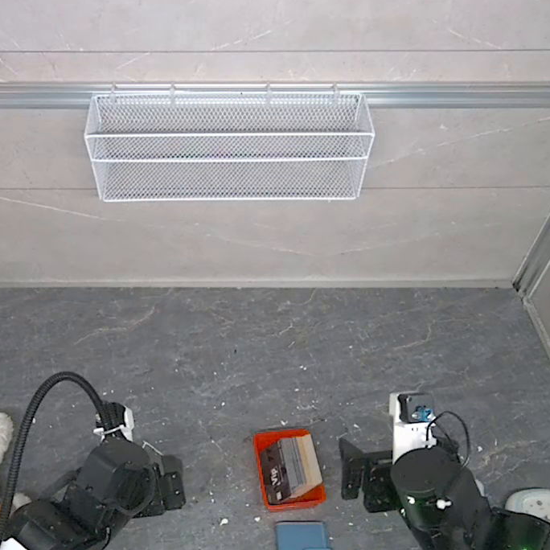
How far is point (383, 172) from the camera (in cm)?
105.7
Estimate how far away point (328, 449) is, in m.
0.99
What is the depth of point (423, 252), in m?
1.21
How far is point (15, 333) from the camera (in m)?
1.16
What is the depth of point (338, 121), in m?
0.95
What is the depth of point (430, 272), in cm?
125.8
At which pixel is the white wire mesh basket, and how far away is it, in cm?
(129, 151), 90.7 cm
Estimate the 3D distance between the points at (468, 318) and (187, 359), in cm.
57.3
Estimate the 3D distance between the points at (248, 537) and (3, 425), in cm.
41.9
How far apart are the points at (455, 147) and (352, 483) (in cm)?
66.2
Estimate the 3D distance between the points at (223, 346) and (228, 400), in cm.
12.4
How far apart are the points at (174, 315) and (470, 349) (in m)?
0.58
